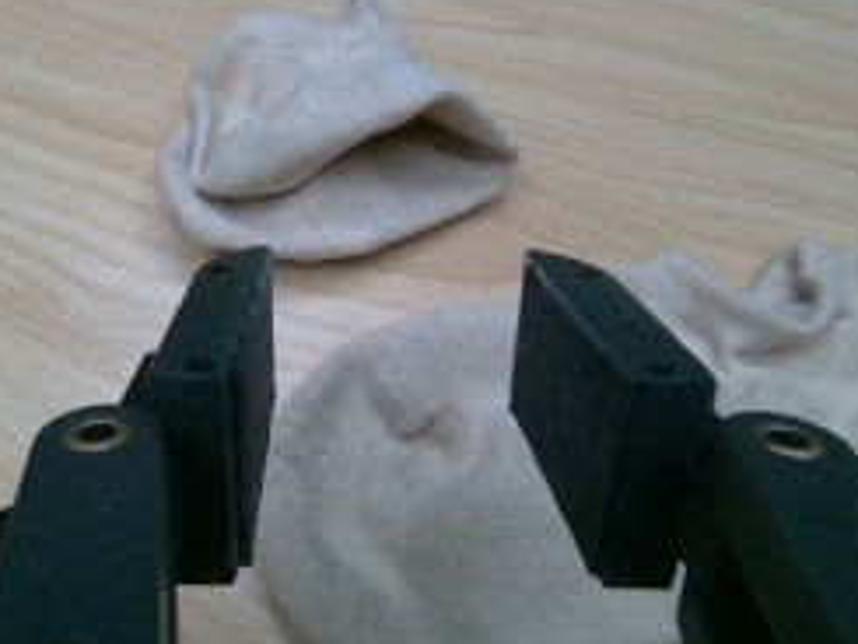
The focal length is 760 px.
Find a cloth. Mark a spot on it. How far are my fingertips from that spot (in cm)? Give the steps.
Where the fingertips would meet: pixel (395, 330), depth ≈ 11.2 cm
Cloth: pixel (337, 148), depth ≈ 18.5 cm
Forward = object depth - fingertip depth = 18.5 - 11.2 = 7.3 cm
Right of the fingertips ≈ -0.8 cm
Down from the fingertips ≈ -4.0 cm
Total distance = sqrt(forward^2 + right^2 + down^2) = sqrt(7.3^2 + (-0.8)^2 + (-4.0)^2) = 8.4 cm
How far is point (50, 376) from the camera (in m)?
0.171
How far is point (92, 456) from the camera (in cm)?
6.7
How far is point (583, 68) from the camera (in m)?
0.249
